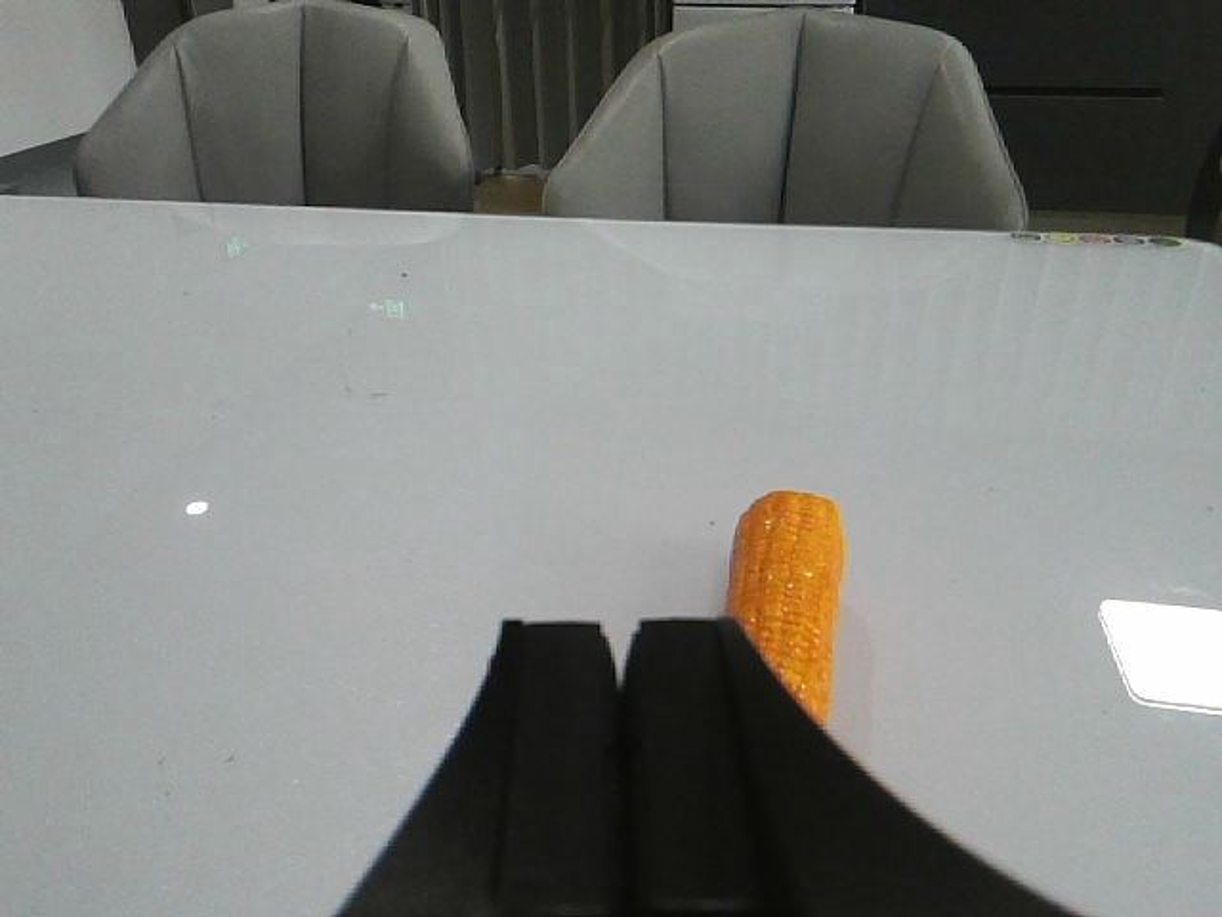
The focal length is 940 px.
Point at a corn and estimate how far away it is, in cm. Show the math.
Position in the image: (787, 564)
Opposite edges: (728, 599), (836, 609)
Apparent size = sqrt((836 - 728)^2 + (609 - 599)^2) = 108 px
Real size: about 3.9 cm
Distance = focal length * real size / apparent size = 940 * 3.9 / 108 = 33.9 cm
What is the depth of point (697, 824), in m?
0.08
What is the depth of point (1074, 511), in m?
0.45
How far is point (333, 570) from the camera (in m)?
0.41
